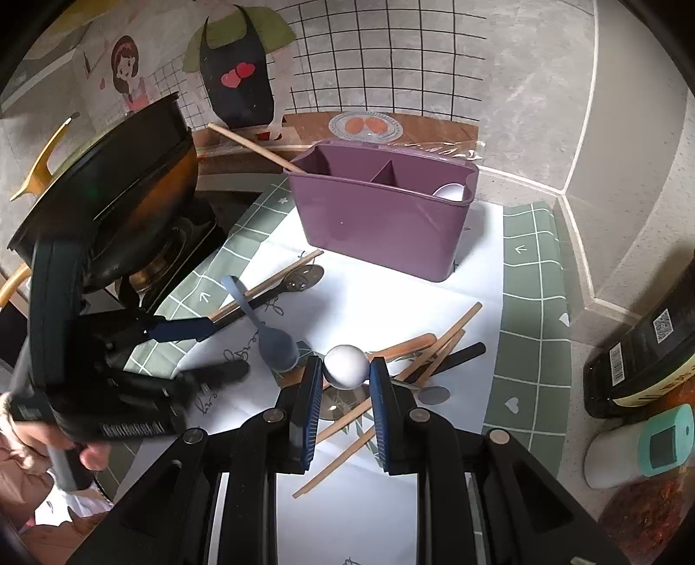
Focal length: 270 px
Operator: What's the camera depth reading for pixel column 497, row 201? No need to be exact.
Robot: approx. 34 centimetres
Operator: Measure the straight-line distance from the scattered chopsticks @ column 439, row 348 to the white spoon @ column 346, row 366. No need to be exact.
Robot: approx. 14 centimetres
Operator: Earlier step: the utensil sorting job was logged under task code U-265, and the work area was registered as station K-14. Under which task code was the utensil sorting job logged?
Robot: U-265
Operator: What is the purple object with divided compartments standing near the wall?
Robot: A utensil caddy
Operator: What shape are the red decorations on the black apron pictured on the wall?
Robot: Hearts
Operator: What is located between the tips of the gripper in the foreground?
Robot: A white, rounded object
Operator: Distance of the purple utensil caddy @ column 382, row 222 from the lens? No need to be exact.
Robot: approx. 24 centimetres
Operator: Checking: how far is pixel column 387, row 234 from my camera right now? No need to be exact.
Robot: approx. 26 centimetres
